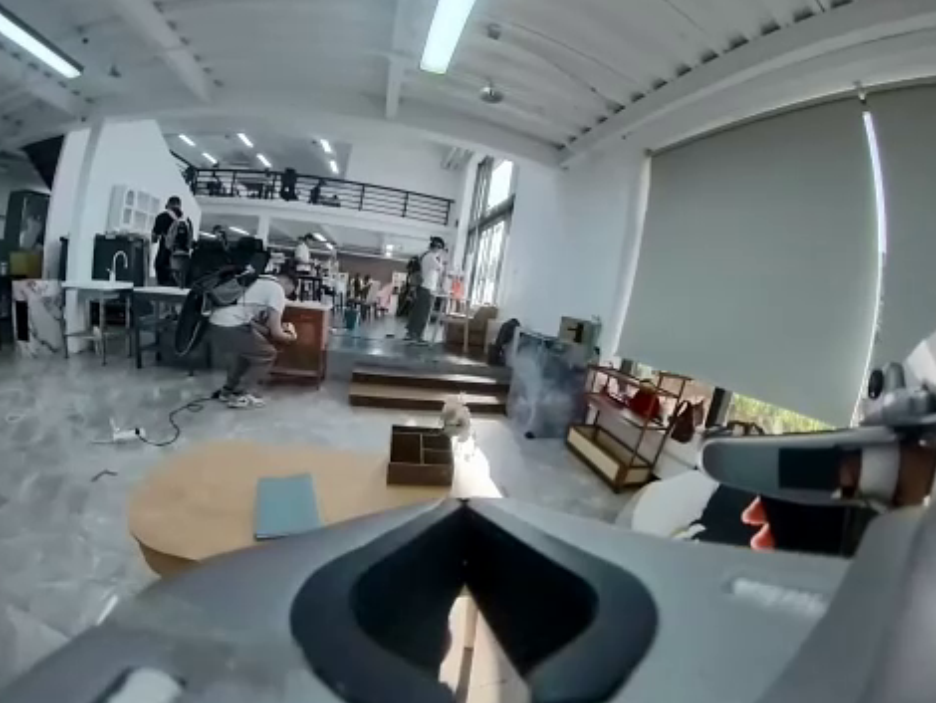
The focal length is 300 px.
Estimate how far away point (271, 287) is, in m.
1.808
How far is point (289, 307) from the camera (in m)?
2.392
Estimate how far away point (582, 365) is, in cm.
214.6
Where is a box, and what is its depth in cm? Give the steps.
Position in the image: (419, 451)
Endpoints: (391, 455), (453, 457)
Apparent size = √((453 − 391)² + (457 − 455)²) = 62 px
Real size ≈ 18.7 cm
Depth = focal length × real size / apparent size = 300 × 18.7 / 62 = 90.5 cm
